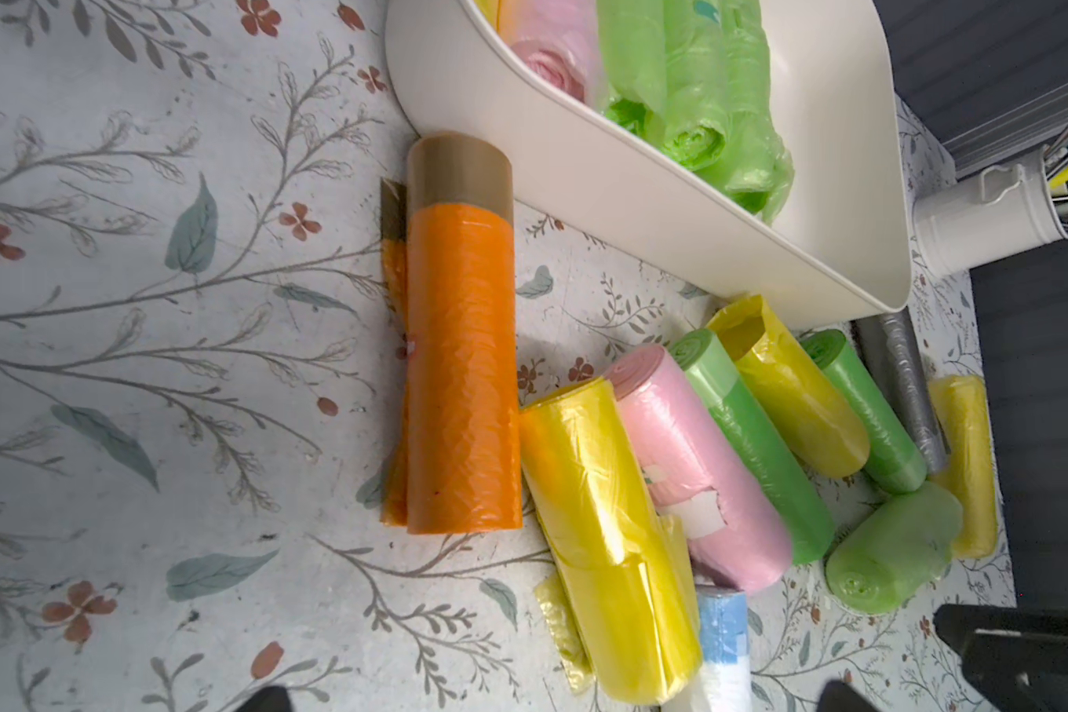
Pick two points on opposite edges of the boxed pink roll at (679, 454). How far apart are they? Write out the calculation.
True size ~ 13.6 cm
Edge pixels: (617, 362), (768, 585)
Size in the image = sqrt((768 - 617)**2 + (585 - 362)**2) = 269 px
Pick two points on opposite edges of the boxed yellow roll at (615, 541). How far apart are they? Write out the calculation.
True size ~ 12.5 cm
Edge pixels: (562, 390), (670, 697)
Size in the image = sqrt((670 - 562)**2 + (697 - 390)**2) = 325 px
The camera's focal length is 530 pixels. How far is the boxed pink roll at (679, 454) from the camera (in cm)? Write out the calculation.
Depth = focal length * true size / size in the image = 530 * 13.6 / 269 = 26.8 cm
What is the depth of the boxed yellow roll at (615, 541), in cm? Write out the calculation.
Depth = focal length * true size / size in the image = 530 * 12.5 / 325 = 20.4 cm
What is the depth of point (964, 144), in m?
0.747
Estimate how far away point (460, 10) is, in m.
0.176
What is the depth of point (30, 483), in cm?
15.0
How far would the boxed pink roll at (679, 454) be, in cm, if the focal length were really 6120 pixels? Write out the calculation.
Depth = focal length * true size / size in the image = 6120 * 13.6 / 269 = 309.4 cm
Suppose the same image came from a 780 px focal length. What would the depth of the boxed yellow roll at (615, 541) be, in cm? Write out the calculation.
Depth = focal length * true size / size in the image = 780 * 12.5 / 325 = 30.0 cm
